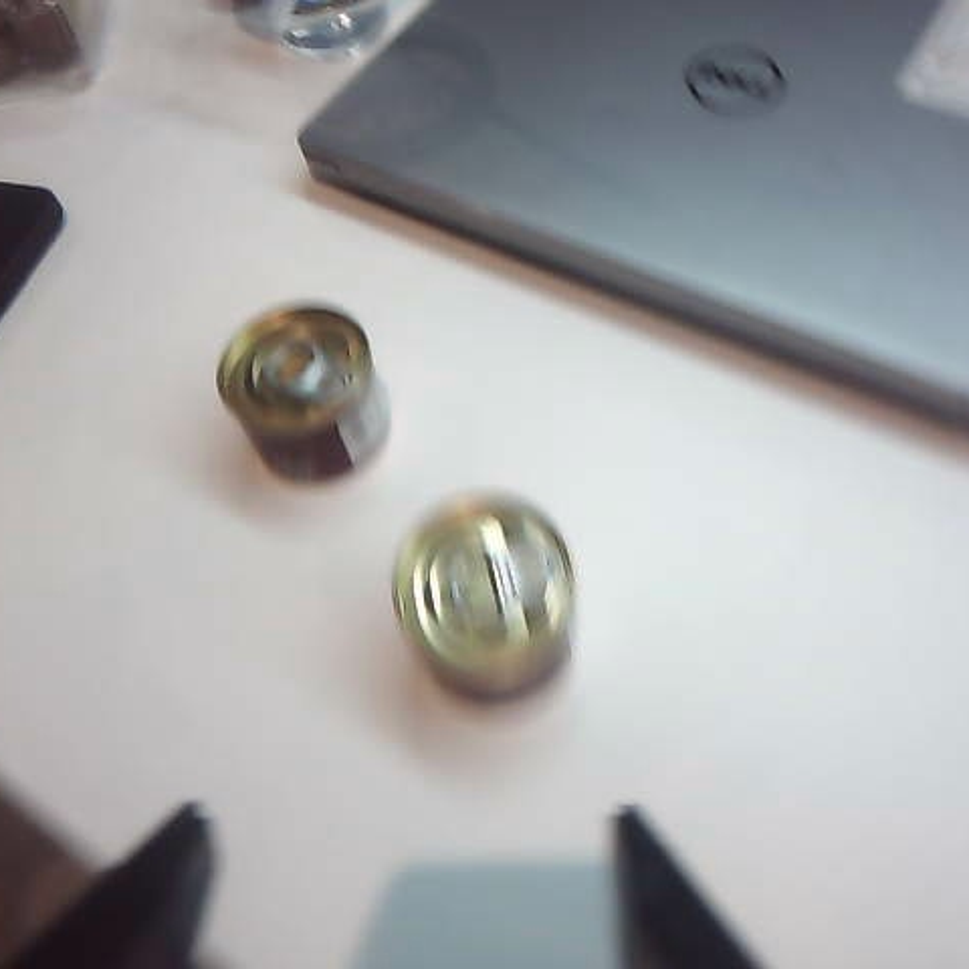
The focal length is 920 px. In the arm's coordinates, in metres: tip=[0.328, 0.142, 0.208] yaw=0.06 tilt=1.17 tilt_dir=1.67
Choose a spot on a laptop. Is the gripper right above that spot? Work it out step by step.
Laptop: pixel (727, 162)
Going straight down, the gripper lands: below the image
Gap right in the image ≈ 0.084 m
Gap up in the image ≈ 0.303 m
Image right, in the arm's axes = (cos(yaw), sin(yaw)) = (cos(0.06), sin(0.06)) = (0.998, 0.060)
Image up, in the arm's axes = (-sin(yaw), cos(yaw)) = (-0.060, 0.998)
Move = gap right * image right + gap up * image up = 0.084 * (0.998, 0.060) + 0.303 * (-0.060, 0.998) = (0.066, 0.307) m
Goal = tip + move = (0.328, 0.142) + (0.066, 0.307) = (0.394, 0.449) m
Length of the move = sqrt(0.066^2 + 0.307^2) = 0.314 m
Lined up (within 0.02 m)? 0.314 >= 0.02, so no
